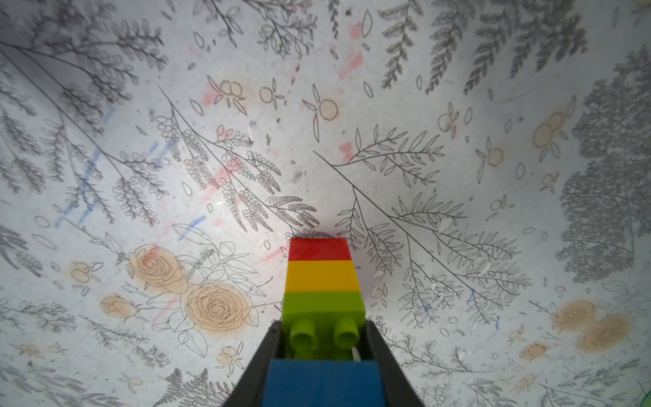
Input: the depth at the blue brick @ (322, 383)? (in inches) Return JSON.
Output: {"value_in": 2.5}
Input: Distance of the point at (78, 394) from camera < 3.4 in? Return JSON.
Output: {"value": false}
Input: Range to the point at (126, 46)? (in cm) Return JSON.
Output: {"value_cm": 8.9}
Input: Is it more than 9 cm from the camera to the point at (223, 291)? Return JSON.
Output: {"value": true}
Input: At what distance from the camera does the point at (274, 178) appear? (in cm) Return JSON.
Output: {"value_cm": 11.3}
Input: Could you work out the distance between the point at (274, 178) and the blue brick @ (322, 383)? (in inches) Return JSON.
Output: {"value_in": 3.2}
